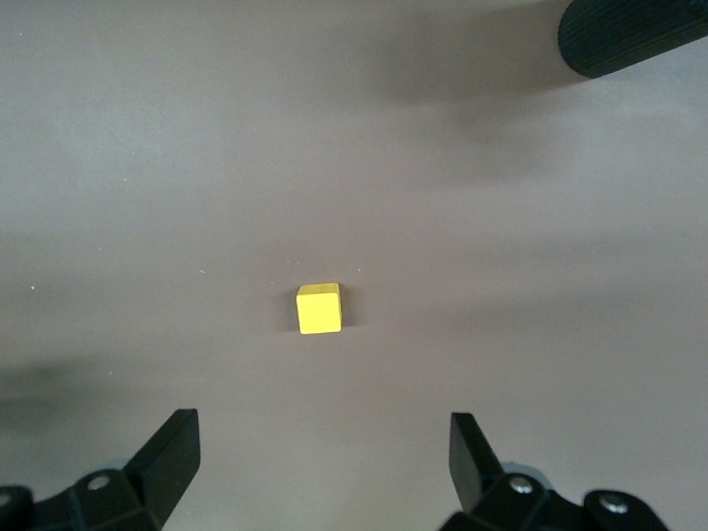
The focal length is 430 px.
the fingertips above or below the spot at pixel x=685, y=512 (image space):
above
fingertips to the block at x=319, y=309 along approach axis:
0.34 metres
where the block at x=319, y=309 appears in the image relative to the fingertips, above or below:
above
